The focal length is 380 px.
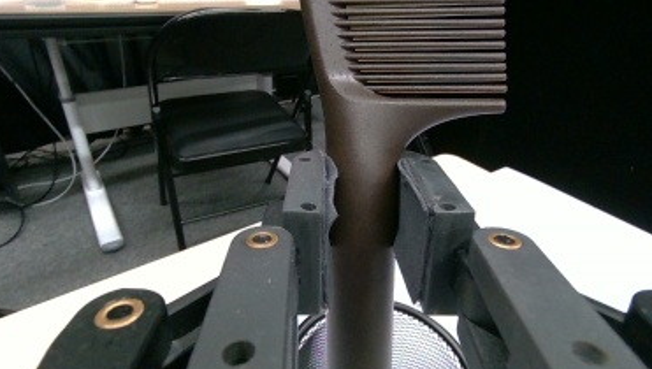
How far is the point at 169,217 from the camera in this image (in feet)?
4.747

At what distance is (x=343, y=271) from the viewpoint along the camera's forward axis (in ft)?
0.339

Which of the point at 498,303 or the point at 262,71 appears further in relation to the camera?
the point at 262,71

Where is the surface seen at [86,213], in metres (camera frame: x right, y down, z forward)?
(-0.885, 0.108, 1.431)

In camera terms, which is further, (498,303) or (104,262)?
(104,262)

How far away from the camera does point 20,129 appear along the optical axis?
1503mm

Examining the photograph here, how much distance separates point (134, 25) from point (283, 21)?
1.077 ft

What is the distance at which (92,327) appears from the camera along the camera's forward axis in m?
0.056

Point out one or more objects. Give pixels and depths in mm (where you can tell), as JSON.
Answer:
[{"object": "black mesh cup", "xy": [424, 359]}, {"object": "dark brown comb", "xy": [376, 104], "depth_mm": 95}]

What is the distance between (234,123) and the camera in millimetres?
1159

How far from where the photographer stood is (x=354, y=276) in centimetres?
10.3

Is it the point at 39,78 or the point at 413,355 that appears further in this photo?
the point at 39,78

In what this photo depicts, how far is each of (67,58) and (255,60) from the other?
994 mm

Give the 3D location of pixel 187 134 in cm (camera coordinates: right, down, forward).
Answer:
(-38.8, -14.1, 107.8)

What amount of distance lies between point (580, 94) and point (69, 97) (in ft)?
5.036

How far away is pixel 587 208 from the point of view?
0.483 m

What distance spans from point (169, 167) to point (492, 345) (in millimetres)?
1105

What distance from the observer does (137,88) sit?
4.704 ft
